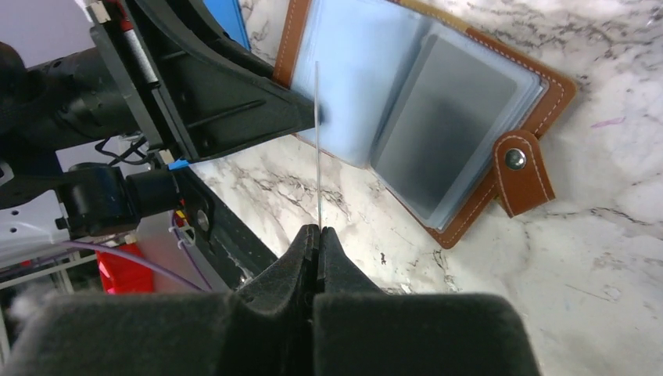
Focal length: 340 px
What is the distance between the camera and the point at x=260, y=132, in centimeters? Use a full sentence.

In this image, the depth of the point at x=260, y=132 is roughly 21.4 centimeters.

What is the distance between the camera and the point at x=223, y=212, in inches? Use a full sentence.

The point at x=223, y=212 sits 16.8 inches from the camera.

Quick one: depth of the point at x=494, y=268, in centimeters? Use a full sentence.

Seen from the camera, the point at x=494, y=268 lies at a depth of 19.0 centimeters.

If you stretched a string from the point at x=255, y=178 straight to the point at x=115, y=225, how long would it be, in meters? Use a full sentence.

The real-world distance between the point at x=255, y=178 and the point at x=115, y=225 is approximately 0.208 meters.

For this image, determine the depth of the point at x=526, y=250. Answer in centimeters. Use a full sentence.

The estimated depth of the point at x=526, y=250 from the camera is 17.5 centimeters.

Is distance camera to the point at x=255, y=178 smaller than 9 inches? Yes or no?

no

